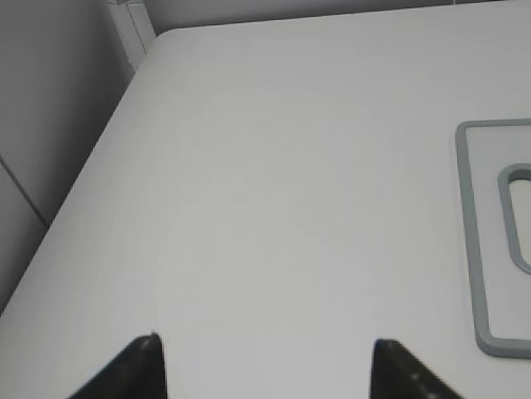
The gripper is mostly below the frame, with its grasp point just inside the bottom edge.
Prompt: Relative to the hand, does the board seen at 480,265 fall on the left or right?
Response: right

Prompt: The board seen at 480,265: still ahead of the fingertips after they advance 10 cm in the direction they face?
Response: yes

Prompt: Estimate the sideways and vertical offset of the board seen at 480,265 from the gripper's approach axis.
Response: right by 15.6 cm, down by 7.6 cm

